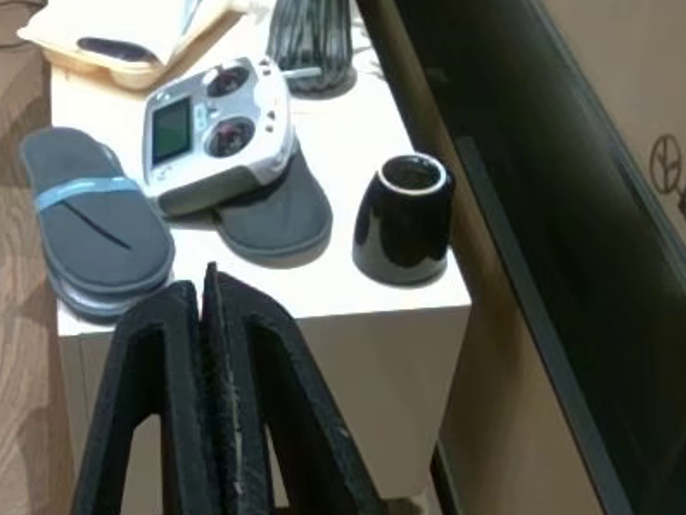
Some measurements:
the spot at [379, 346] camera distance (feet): 3.6
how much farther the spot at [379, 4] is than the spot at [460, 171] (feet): 0.7
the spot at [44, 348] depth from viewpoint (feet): 4.9
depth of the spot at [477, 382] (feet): 4.1
